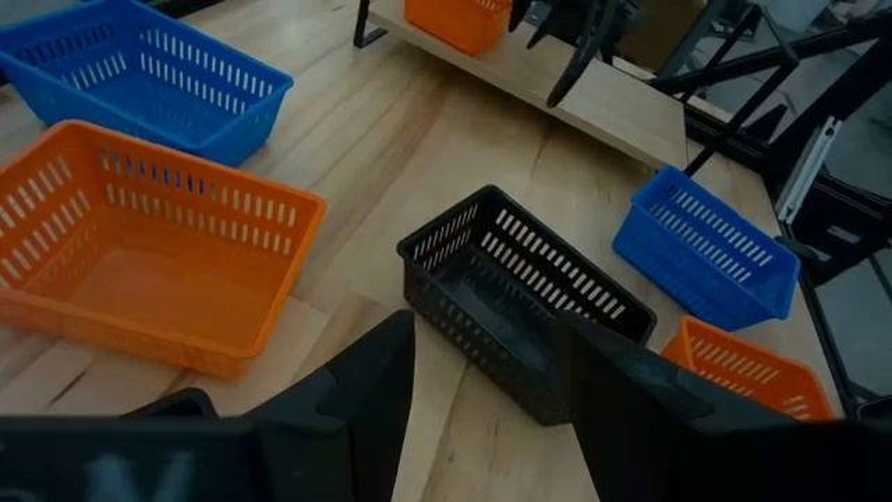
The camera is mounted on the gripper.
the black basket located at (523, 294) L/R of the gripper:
Right.
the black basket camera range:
36.1 centimeters.
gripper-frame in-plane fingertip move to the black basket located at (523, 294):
Right: 4.8 centimeters and down: 9.8 centimeters.
